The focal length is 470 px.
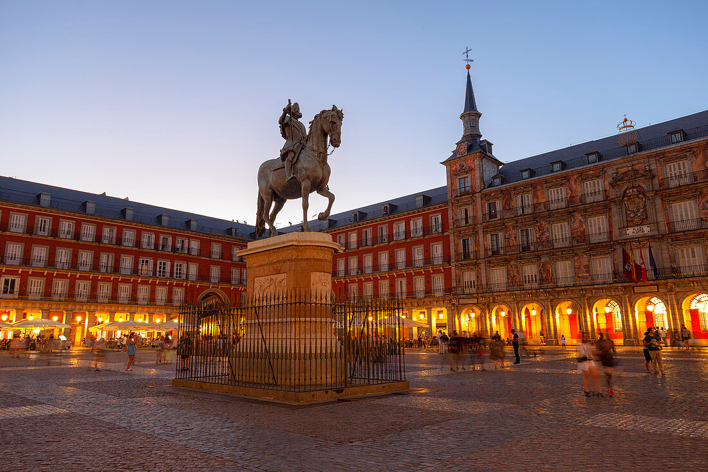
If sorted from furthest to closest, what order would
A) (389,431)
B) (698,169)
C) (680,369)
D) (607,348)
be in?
(698,169)
(680,369)
(607,348)
(389,431)

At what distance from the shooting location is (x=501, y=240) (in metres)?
39.0

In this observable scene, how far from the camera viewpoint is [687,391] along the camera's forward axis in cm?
941

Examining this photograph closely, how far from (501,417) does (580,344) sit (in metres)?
3.55

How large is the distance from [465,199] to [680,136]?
52.3ft

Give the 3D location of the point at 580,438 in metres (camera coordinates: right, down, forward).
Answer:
(2.60, 2.32, 5.41)

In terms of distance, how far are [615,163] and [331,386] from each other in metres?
32.5

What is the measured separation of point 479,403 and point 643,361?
1375 centimetres

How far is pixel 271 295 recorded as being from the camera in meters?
9.75

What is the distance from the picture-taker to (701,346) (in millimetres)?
27516

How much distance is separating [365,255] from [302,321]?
3873cm

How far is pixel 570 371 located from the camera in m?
14.2

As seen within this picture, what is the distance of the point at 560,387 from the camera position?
10.4 metres

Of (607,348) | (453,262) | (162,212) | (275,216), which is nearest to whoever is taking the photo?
(607,348)

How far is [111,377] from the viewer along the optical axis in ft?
44.3

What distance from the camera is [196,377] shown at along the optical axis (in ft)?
36.0

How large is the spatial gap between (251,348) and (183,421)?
3337 mm

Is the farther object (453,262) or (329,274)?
(453,262)

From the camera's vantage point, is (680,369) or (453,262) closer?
(680,369)

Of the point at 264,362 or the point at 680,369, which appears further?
the point at 680,369

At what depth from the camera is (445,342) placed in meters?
26.2

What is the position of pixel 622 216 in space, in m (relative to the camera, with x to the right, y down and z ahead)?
(18.90, -1.41, 33.28)

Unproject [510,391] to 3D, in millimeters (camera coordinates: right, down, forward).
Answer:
(3273, 3252, 9898)
